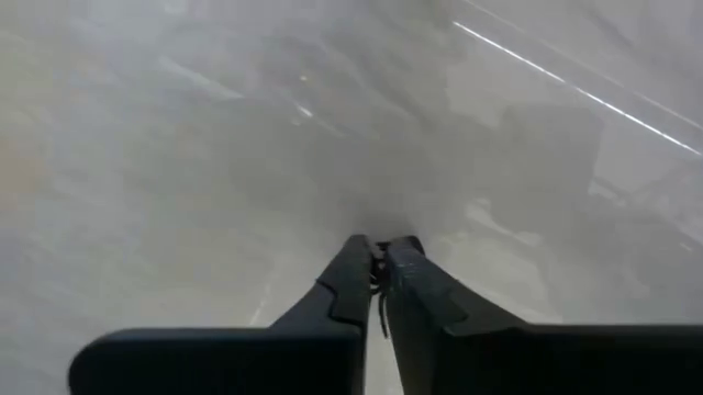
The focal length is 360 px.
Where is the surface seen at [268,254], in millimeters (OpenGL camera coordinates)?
(-19, -14, -86)

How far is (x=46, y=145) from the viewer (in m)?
0.07

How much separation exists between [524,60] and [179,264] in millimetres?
89

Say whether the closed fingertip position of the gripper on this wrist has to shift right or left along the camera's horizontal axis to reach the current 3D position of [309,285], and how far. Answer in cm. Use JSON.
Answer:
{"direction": "left", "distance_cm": 2.1}

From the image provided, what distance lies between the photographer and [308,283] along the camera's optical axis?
3.55 inches

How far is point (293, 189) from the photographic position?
0.08 m

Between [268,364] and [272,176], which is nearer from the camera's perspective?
[268,364]

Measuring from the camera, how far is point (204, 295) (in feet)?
0.30

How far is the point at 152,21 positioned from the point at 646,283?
0.13 metres

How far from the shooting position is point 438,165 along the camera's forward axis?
0.08 meters

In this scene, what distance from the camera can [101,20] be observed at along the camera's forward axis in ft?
0.21

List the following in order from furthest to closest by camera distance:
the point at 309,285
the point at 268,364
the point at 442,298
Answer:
the point at 309,285
the point at 442,298
the point at 268,364

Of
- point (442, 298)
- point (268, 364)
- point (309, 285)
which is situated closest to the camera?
point (268, 364)

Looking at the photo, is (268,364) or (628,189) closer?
(268,364)

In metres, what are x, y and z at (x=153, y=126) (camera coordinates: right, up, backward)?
(-0.040, 0.014, -0.073)

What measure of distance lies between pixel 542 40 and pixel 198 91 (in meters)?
0.07

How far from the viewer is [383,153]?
7.6 centimetres

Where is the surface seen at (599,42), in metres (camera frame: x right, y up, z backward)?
(0.048, 0.029, -0.068)

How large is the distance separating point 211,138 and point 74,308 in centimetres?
6.2

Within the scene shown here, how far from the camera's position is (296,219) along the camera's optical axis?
82 millimetres

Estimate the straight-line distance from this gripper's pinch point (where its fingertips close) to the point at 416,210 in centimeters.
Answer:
3.2

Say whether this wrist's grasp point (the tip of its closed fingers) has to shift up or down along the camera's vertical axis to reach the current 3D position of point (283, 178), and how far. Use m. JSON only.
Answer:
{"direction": "up", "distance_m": 0.022}

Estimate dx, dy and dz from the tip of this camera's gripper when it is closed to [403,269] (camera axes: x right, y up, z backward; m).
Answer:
(0.002, 0.001, 0.026)

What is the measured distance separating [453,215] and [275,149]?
0.140 feet

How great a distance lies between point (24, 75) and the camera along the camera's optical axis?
0.07 metres

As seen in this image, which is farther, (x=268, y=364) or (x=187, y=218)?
(x=187, y=218)

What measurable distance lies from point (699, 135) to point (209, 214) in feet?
0.35
